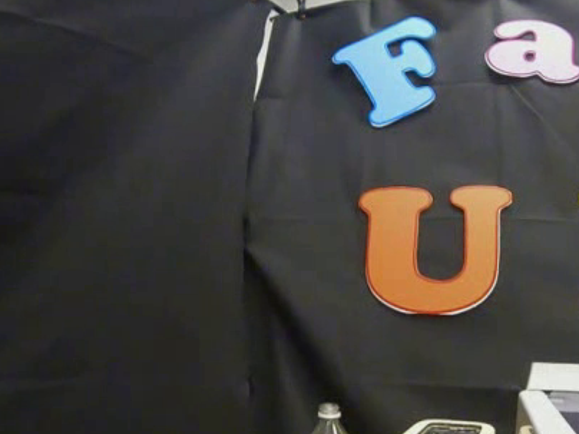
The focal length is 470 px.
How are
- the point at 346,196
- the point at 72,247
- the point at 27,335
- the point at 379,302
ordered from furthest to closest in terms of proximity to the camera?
the point at 346,196 → the point at 379,302 → the point at 72,247 → the point at 27,335

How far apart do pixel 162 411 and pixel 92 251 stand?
1.248 ft

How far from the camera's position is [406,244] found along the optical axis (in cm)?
92.7

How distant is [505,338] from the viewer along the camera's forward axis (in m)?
0.764

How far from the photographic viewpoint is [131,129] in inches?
36.60

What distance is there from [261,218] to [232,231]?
8.6cm

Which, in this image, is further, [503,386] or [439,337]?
[439,337]

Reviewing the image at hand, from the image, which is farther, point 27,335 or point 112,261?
point 112,261

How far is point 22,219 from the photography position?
2.419ft

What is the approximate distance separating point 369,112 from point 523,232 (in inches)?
19.32

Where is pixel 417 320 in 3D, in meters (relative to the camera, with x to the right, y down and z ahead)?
(0.254, 0.230, 0.860)

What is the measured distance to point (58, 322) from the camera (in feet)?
2.423

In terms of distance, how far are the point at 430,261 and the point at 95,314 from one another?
2.191ft

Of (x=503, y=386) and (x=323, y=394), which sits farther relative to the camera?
(x=323, y=394)

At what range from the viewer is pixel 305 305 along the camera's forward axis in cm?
98.4

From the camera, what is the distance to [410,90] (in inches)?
41.32

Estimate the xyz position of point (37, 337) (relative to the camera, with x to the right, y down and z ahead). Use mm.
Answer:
(-458, 198, 705)

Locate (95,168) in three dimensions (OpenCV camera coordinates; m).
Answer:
(-0.387, -0.130, 0.858)

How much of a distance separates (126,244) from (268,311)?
0.372 m

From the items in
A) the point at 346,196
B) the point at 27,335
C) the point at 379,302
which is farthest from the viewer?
the point at 346,196

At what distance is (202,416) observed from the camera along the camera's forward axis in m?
0.877

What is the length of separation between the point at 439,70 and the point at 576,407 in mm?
915

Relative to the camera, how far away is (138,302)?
85.7 cm
